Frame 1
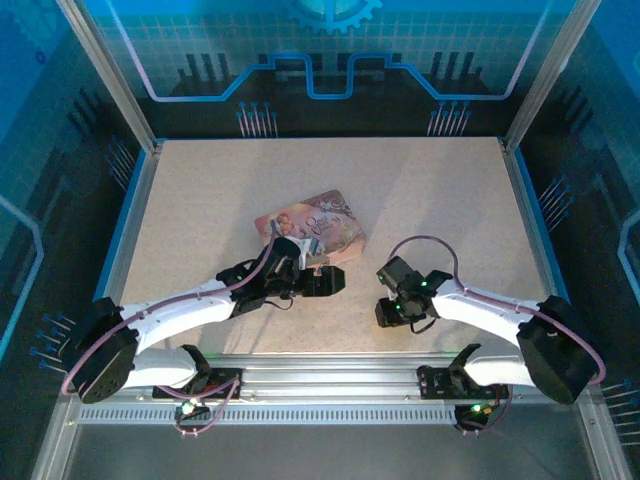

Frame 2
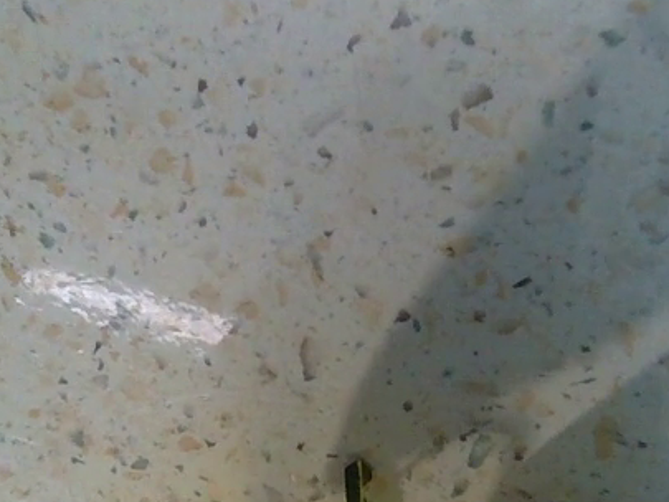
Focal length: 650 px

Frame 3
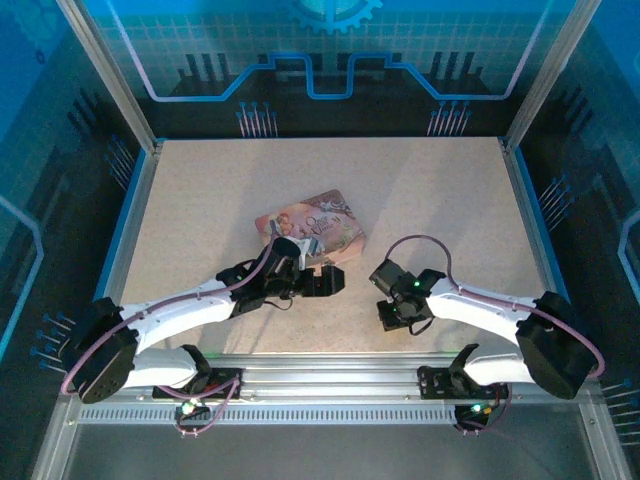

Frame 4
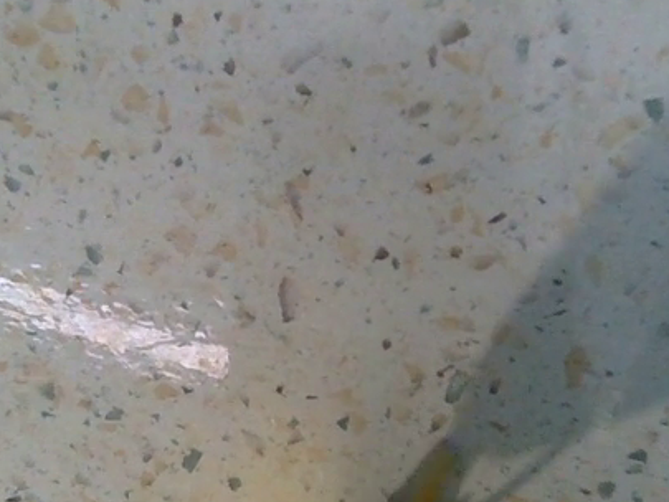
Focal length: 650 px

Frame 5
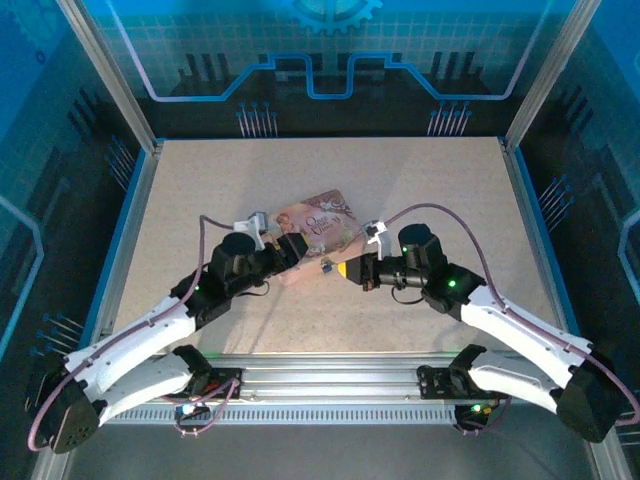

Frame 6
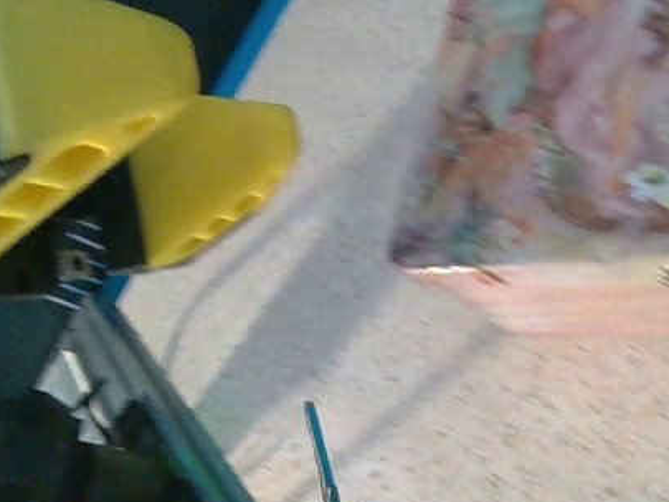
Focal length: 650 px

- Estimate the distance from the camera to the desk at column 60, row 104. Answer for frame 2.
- approximately 8.8 cm
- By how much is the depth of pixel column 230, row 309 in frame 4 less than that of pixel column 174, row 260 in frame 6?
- 11.6 cm
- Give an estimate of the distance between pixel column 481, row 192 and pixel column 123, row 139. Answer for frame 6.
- approximately 16.3 cm
